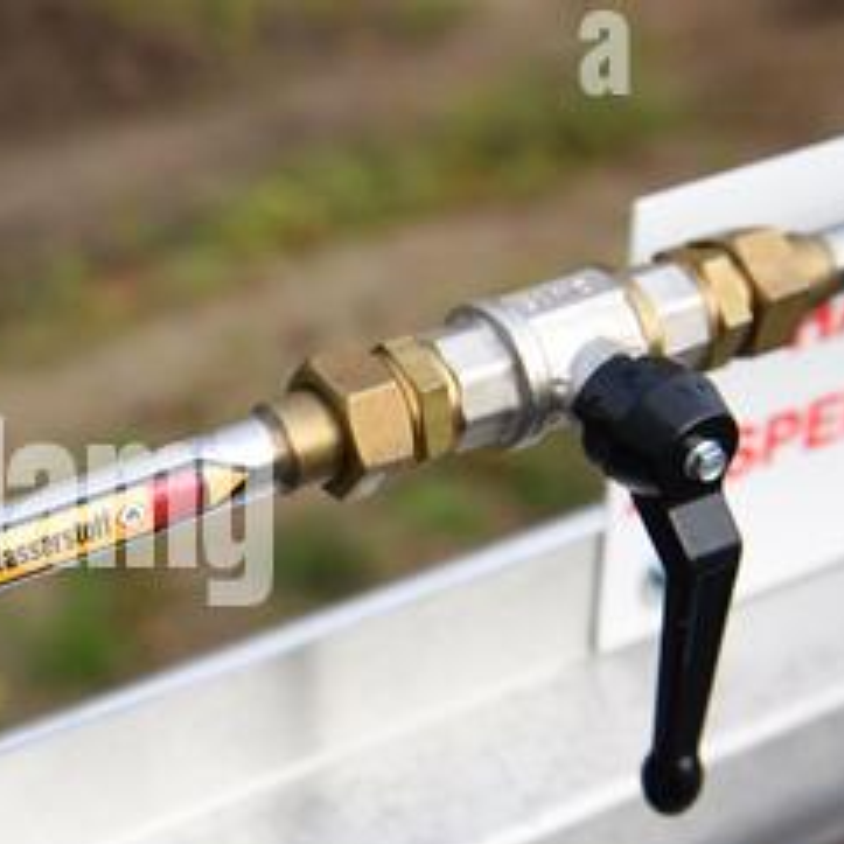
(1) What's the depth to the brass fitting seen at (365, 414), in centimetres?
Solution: 65.6 centimeters.
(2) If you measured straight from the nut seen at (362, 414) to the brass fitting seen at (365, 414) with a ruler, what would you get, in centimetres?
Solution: 0.1 centimeters.
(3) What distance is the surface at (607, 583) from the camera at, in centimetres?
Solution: 79.8 centimeters.
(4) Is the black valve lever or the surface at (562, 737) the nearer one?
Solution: The black valve lever.
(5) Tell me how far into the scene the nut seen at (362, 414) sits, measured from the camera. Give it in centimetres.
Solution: 65.6 centimeters.
